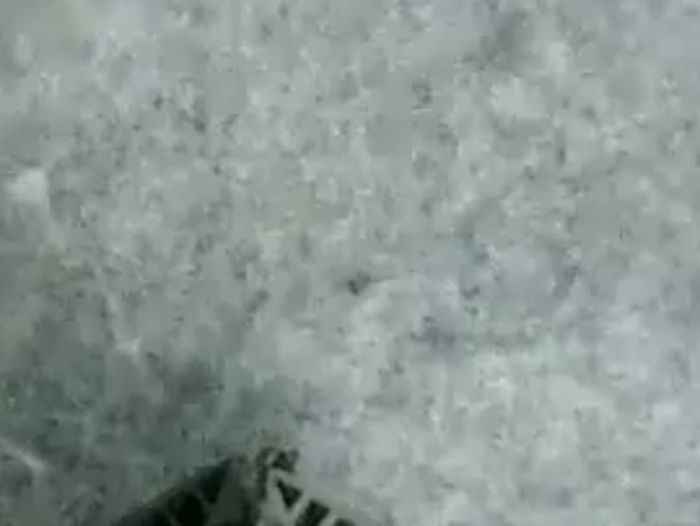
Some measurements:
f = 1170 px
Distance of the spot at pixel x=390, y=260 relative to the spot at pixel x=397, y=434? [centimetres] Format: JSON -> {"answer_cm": 2.2}
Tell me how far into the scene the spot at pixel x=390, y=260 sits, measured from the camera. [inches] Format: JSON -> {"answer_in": 5.9}
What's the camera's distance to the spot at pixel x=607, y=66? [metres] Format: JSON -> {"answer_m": 0.150}
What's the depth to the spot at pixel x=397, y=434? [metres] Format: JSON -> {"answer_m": 0.146}
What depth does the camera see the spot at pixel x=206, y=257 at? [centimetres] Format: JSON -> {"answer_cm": 15.1}
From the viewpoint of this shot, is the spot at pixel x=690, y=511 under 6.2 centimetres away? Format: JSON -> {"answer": false}
